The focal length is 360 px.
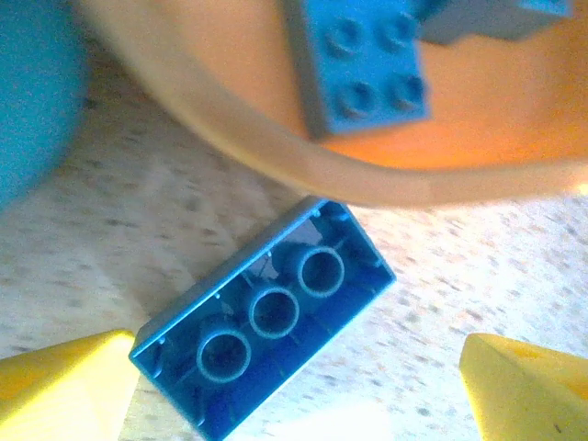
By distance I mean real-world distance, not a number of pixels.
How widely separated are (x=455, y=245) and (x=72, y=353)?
0.406ft

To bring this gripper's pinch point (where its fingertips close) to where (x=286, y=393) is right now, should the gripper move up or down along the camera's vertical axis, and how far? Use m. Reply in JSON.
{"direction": "down", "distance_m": 0.022}

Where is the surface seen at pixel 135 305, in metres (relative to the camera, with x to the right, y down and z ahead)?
(-0.045, 0.024, 0.102)

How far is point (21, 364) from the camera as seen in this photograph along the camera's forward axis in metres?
0.07

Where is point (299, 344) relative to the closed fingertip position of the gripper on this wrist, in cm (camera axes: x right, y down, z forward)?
(0.0, 0.1, 1.0)

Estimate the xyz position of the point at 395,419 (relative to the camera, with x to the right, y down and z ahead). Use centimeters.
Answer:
(3.6, 7.1, 12.6)

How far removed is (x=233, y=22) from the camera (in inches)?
4.10

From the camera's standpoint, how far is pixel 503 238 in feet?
0.46

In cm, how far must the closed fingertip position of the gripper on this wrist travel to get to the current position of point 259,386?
1.7

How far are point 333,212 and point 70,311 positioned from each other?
0.08m

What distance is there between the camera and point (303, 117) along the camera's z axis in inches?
4.15

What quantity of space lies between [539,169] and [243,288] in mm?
75

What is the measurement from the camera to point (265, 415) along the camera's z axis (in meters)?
0.11

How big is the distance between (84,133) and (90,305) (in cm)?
4.7

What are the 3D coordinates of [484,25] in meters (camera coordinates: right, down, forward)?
(0.065, -0.066, 0.120)

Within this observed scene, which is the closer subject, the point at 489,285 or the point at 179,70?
the point at 179,70

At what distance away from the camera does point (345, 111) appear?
3.73 inches

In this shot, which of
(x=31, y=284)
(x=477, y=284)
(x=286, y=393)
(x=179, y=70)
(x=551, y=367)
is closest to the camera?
(x=179, y=70)

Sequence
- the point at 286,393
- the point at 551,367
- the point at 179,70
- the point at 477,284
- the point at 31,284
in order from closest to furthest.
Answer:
the point at 179,70 → the point at 551,367 → the point at 31,284 → the point at 286,393 → the point at 477,284

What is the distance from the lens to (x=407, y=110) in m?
0.10

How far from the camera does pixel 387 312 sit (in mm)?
125

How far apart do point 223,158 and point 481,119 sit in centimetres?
9.6

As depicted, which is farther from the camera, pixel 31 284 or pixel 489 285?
pixel 489 285

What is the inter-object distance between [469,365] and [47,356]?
9.8 cm

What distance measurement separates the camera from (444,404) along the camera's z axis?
5.21 inches

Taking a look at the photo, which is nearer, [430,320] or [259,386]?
[259,386]

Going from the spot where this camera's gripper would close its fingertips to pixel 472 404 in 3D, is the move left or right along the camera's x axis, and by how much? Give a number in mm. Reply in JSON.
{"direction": "right", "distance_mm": 43}
